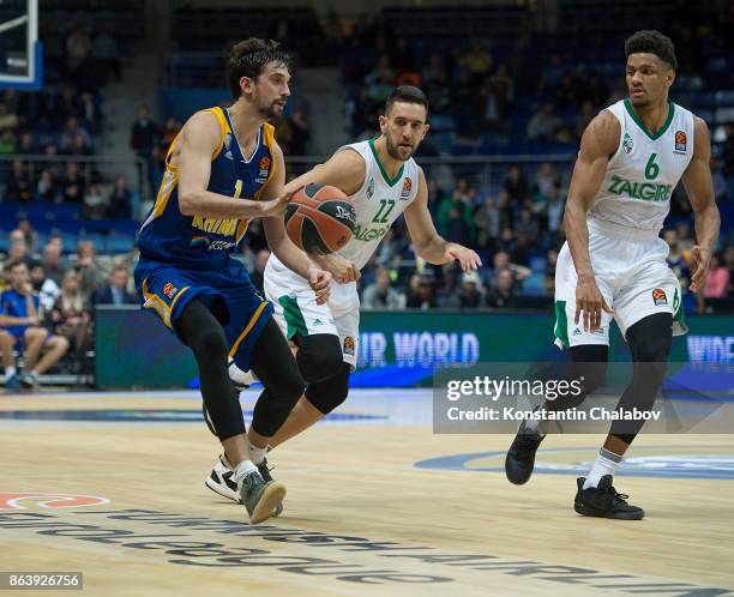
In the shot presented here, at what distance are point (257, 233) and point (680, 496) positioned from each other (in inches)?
625

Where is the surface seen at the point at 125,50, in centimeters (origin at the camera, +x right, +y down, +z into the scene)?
(-498, -510, 2991)

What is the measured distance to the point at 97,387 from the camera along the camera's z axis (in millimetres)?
18438

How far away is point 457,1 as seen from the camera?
1216 inches

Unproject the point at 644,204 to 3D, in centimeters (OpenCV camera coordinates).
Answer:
(141, -48, 737)

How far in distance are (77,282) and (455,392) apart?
20.1 feet

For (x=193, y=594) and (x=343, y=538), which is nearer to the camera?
(x=193, y=594)

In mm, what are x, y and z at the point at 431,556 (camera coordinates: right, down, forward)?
(242, 974, 5469)

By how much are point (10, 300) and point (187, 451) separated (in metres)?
8.50

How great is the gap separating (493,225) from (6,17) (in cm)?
895

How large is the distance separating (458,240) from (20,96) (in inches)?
390

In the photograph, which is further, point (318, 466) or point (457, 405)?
point (457, 405)

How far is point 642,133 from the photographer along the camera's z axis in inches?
286

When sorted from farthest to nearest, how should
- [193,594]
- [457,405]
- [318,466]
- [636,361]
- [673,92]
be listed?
[673,92] → [457,405] → [318,466] → [636,361] → [193,594]

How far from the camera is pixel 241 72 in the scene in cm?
682

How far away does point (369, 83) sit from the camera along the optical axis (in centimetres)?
2744

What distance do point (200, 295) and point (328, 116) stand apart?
22.5m

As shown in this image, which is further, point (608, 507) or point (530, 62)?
point (530, 62)

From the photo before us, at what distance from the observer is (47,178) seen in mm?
24906

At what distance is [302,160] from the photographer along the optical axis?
2370 centimetres

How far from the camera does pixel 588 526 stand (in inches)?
257

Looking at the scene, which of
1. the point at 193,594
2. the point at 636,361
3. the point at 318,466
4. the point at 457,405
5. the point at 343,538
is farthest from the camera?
the point at 457,405

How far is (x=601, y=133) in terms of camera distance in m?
7.19
